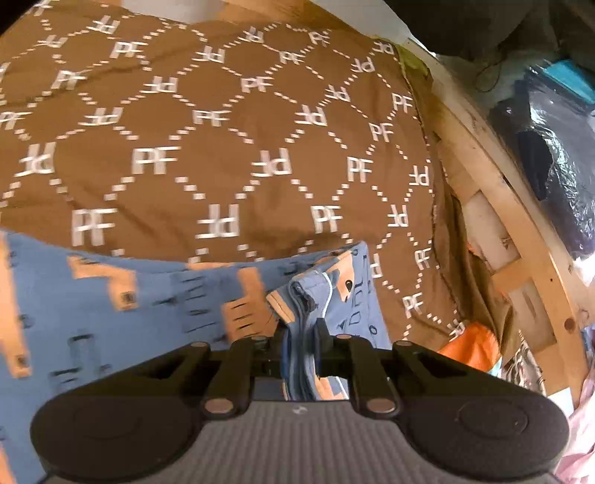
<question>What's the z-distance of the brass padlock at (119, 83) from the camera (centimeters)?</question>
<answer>Not visible.</answer>
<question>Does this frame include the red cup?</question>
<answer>No.</answer>
